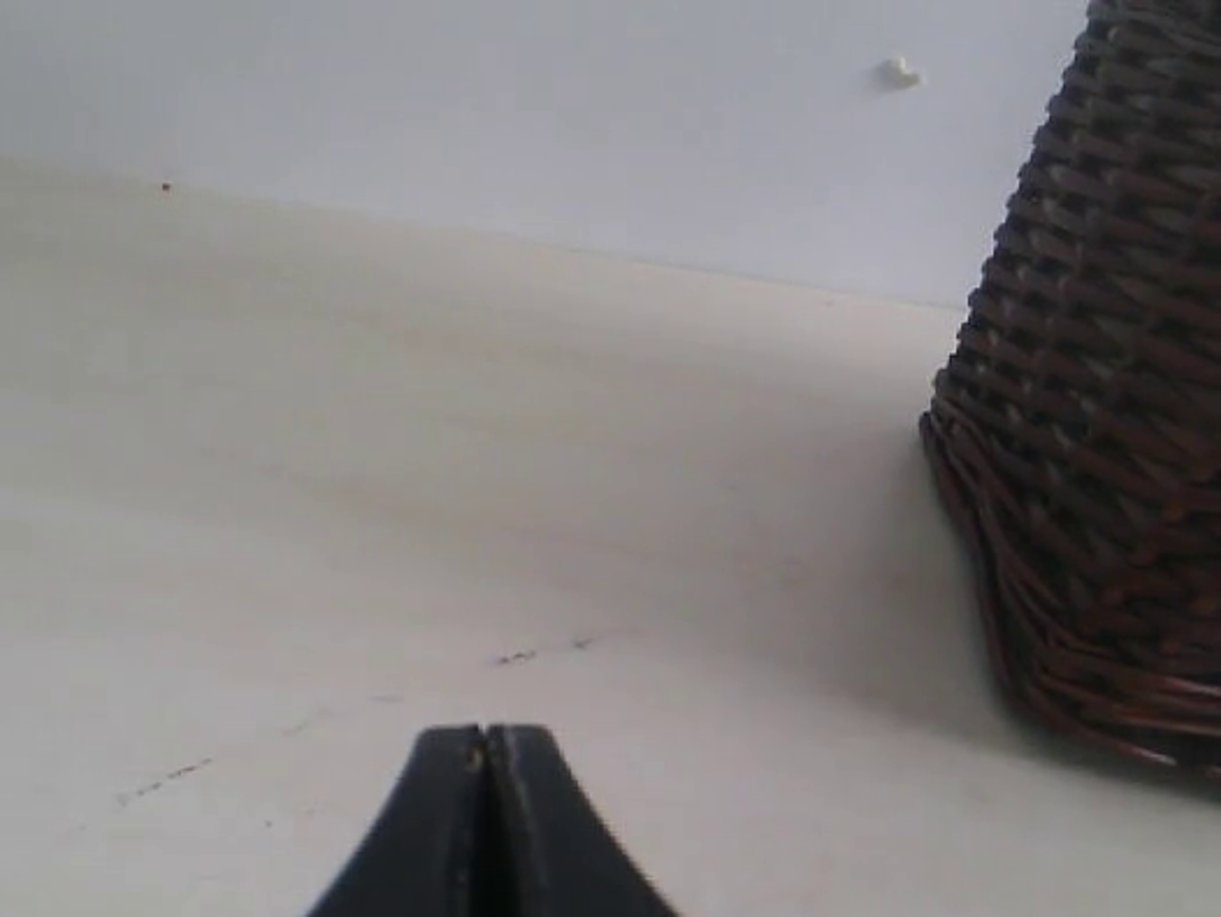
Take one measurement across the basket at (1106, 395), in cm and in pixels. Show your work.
Actual size: about 23.3 cm
Opposite edges: (1070, 63), (1070, 737)
Size in pixels = 737 - 63 = 674 px
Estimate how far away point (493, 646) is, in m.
0.380
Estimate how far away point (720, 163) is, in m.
0.617
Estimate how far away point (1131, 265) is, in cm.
35.6
